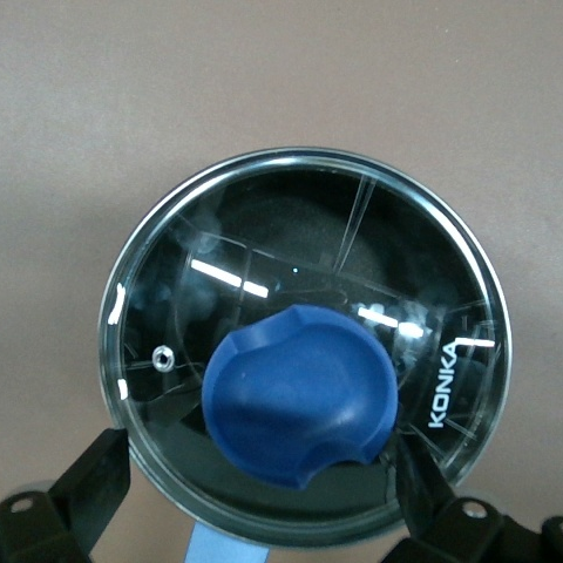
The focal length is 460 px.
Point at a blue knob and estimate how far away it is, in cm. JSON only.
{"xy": [299, 393], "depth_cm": 13.7}
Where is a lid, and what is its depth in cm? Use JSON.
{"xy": [306, 339], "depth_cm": 13.4}
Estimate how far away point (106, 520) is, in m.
0.132
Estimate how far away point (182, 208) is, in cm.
18.9
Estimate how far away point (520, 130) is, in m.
0.253
